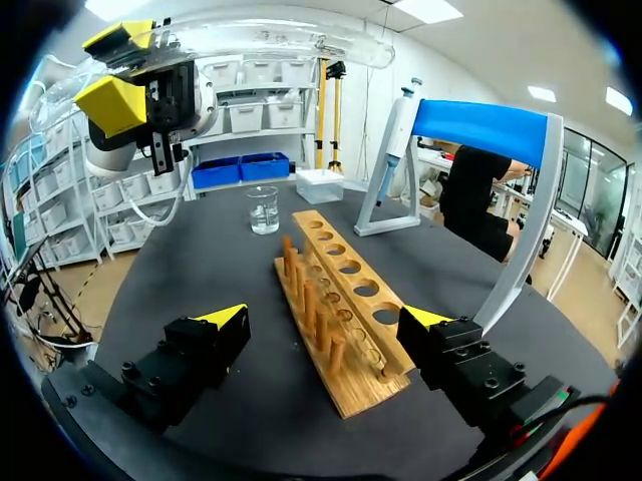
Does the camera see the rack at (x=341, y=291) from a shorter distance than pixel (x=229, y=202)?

yep

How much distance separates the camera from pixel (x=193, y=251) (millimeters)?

Roughly 349 millimeters.

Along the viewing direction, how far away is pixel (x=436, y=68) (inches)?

It's roughly 90.2 inches from the lens.

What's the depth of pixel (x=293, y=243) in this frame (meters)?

Around 0.386 meters.

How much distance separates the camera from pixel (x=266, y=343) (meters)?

I'd say 0.201 meters.

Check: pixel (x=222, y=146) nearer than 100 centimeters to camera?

nope

